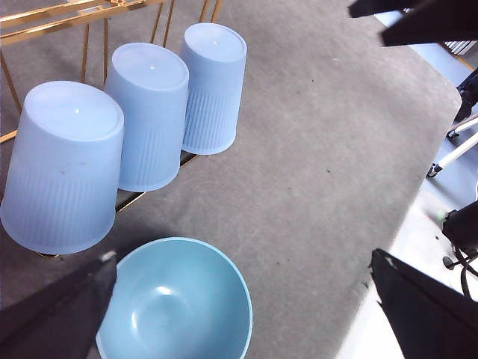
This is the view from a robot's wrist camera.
**Give the fingertip-relative position of the bowl at pixel <176, 300>, gripper frame. [cm] Count right and up and forward as positive.**
(-6.3, -14.1, 14.8)

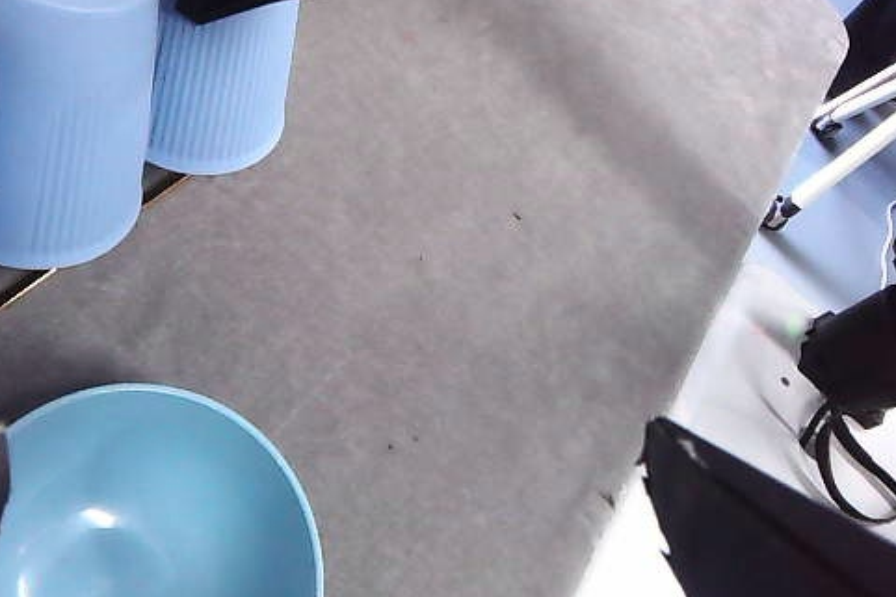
**Give the fingertip-relative position of the bowl at pixel <157, 545>, gripper frame. [cm] Use signs: + is right and up and forward.**
(-6.3, -13.9, 14.6)

